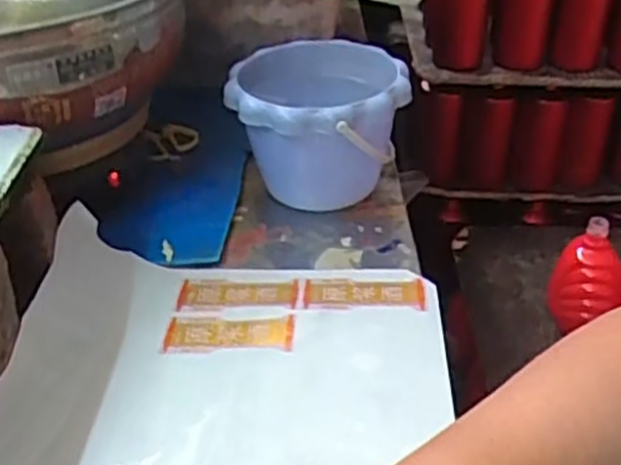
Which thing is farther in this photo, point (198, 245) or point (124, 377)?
point (198, 245)

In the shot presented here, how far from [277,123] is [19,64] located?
18.8cm

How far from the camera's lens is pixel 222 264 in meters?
0.616

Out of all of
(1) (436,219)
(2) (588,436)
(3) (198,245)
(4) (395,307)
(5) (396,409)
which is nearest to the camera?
(2) (588,436)

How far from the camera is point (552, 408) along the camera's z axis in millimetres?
297

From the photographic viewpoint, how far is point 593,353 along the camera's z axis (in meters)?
0.330

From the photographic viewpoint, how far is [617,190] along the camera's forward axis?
1.379 m

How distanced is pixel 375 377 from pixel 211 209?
234mm

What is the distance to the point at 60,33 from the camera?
0.548 m

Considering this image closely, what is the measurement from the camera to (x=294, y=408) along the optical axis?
0.487 m

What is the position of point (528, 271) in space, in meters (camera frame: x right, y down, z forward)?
(0.342, 0.061, 1.196)

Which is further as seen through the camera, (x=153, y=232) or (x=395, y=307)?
(x=153, y=232)

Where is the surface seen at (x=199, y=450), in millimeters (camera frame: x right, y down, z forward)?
(-67, 131, 461)

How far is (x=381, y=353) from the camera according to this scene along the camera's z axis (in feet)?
1.724

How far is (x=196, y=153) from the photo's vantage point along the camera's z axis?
770 mm

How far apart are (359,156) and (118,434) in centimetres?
28.1

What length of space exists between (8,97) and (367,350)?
0.978 feet

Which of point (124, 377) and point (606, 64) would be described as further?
point (606, 64)

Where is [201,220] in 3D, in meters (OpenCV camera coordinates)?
(-0.092, -0.010, 0.652)

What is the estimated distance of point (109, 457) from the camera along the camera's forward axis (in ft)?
1.493

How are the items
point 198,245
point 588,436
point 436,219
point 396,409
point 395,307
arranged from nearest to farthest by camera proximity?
point 588,436
point 396,409
point 395,307
point 198,245
point 436,219

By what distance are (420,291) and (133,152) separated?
0.307 m

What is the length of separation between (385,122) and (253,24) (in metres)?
0.252
